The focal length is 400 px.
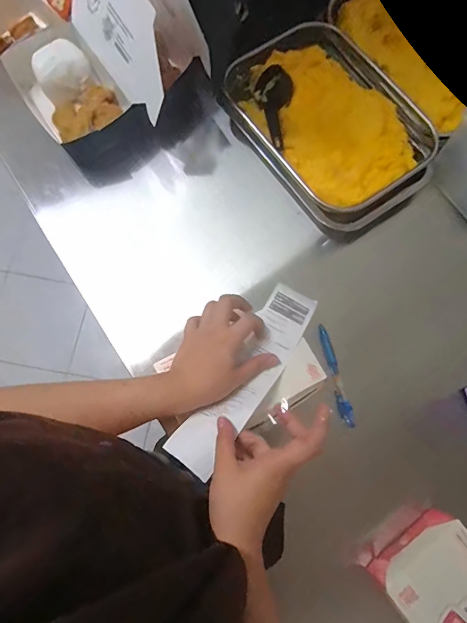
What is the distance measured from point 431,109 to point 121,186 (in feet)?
1.63

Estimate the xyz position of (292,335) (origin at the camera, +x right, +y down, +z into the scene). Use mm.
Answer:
(70, 28, 478)

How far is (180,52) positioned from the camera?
0.66 meters

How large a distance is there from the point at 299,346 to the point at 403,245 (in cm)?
32.2

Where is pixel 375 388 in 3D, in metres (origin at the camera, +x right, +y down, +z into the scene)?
(0.273, 0.148, 0.770)

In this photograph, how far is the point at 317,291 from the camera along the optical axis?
0.76 metres

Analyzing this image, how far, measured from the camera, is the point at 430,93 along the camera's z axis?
60.3 centimetres

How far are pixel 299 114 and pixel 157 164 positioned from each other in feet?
0.79

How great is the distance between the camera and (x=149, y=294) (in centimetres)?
76.0

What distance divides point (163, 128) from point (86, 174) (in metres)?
0.14

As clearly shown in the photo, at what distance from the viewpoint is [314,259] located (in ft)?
2.45

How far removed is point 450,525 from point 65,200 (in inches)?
26.38

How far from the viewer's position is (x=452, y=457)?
0.68 m

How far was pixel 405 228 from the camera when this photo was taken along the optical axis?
65.6 cm

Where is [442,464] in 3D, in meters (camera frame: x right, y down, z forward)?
(0.359, 0.262, 0.691)

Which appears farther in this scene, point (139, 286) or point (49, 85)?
point (139, 286)

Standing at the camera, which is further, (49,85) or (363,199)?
(49,85)

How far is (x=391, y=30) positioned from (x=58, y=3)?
51.6 centimetres

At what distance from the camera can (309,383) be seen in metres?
0.46

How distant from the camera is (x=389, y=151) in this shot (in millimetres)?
568

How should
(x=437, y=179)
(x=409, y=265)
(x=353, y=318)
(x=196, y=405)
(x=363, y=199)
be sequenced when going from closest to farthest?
(x=196, y=405) → (x=363, y=199) → (x=437, y=179) → (x=409, y=265) → (x=353, y=318)

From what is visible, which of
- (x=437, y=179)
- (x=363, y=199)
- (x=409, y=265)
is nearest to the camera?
(x=363, y=199)
